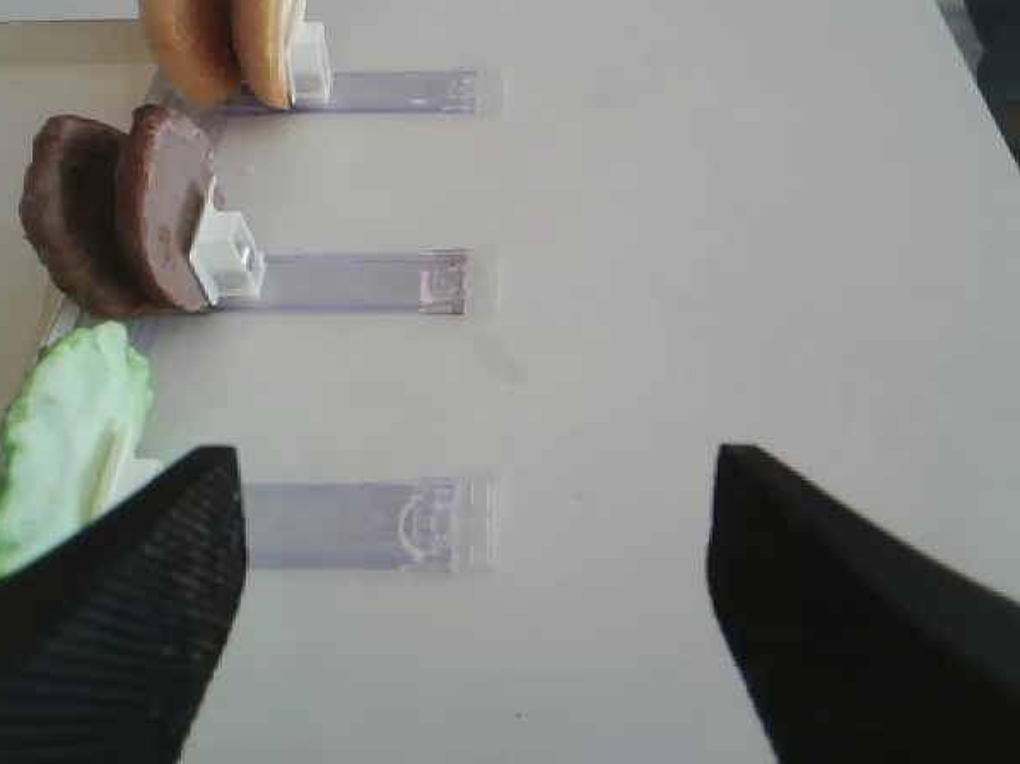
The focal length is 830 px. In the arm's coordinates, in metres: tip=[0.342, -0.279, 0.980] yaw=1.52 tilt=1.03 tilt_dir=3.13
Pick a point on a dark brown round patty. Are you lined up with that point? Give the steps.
Dark brown round patty: pixel (168, 158)
Going straight down, the gripper lands at: (505, 762)
Gap right in the picture ≈ -0.136 m
Gap up in the picture ≈ 0.214 m
Picture right, in the arm's axes = (cos(yaw), sin(yaw)) = (cos(1.52), sin(1.52)) = (0.051, 0.999)
Picture up, in the arm's axes = (-sin(yaw), cos(yaw)) = (-0.999, 0.051)
Move = gap right × picture right + gap up × picture up = -0.136 × (0.051, 0.999) + 0.214 × (-0.999, 0.051) = (-0.221, -0.125) m
Target = tip + move = (0.342, -0.279) + (-0.221, -0.125) = (0.121, -0.404) m
Length of the move = √((-0.221)² + (-0.125)²) = 0.254 m
Lined up (within 0.02 m)? 0.254 ≥ 0.02, so no
